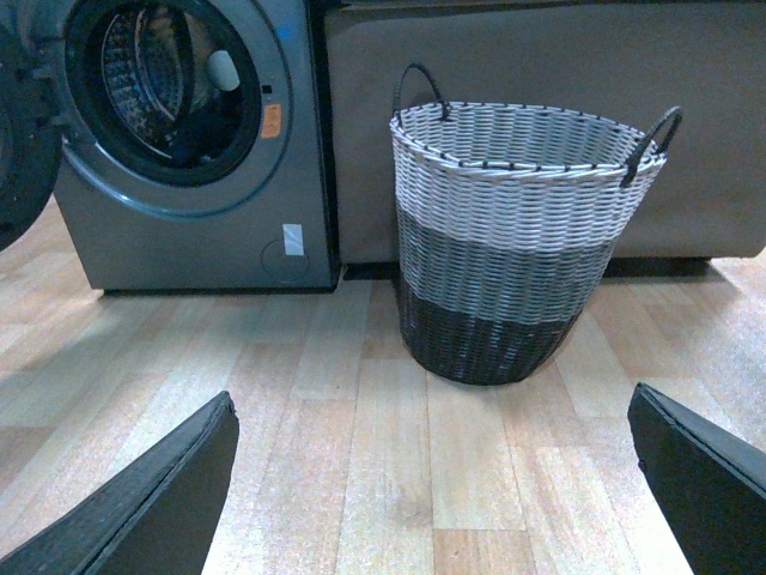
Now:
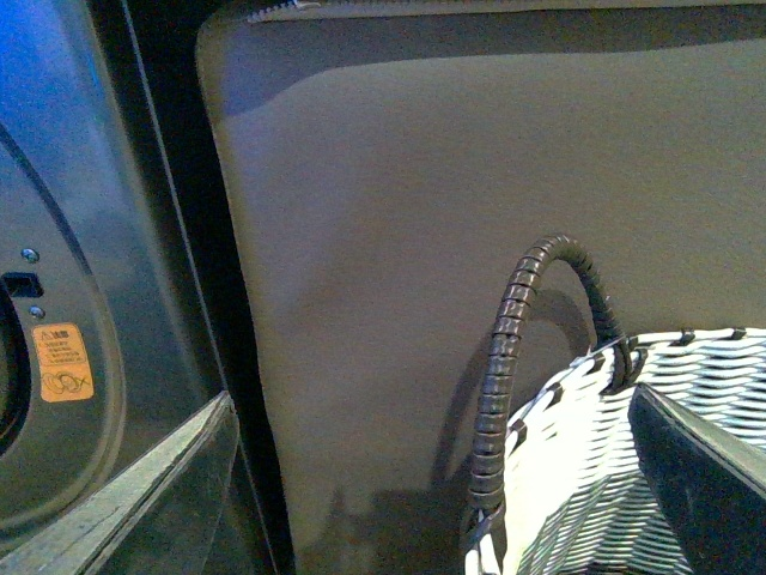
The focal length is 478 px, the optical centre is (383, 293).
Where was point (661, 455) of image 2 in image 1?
on the gripper
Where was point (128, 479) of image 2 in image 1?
on the gripper
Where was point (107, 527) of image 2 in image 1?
on the gripper
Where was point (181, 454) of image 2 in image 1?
on the gripper
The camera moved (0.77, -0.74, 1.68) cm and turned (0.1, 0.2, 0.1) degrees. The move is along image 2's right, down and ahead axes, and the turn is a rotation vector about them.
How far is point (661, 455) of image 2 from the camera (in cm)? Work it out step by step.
In image 1: it moves with the camera, so can't triangulate
Depth by eye ≈ 8.8 cm
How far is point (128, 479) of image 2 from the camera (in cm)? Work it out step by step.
In image 1: it moves with the camera, so can't triangulate
Depth by eye ≈ 7.5 cm
